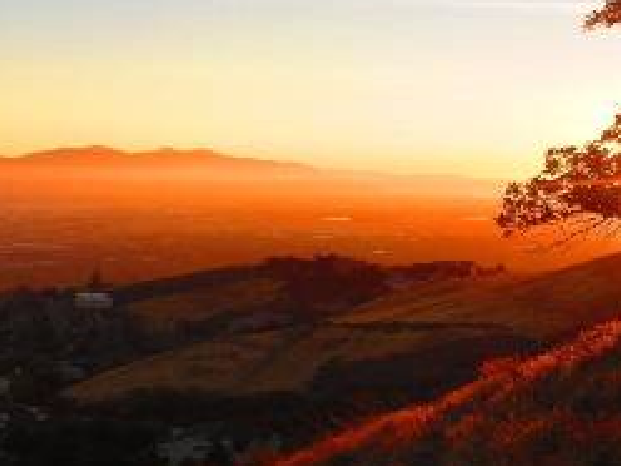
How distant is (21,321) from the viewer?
68.5 metres

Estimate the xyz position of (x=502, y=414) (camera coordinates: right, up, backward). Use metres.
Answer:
(2.44, -2.31, -12.81)

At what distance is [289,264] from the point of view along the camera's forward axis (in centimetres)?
7997

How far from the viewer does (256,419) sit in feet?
117

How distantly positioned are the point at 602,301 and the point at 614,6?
28.9 metres

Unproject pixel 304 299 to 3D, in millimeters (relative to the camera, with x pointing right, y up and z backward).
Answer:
(-171, -4347, -69089)

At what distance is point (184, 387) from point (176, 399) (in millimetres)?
1582

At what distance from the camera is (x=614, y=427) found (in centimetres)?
971

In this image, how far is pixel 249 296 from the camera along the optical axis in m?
73.7

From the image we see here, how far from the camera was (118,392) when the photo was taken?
42478mm

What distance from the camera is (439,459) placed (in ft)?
39.4

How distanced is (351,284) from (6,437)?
3741 cm

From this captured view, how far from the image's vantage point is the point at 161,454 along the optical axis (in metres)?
32.7

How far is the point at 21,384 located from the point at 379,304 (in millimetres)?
19616

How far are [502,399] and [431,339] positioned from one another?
27818 millimetres

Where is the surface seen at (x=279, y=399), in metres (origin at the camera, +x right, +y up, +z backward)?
(-0.94, -5.87, -37.38)

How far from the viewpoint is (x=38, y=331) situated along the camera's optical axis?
65887mm
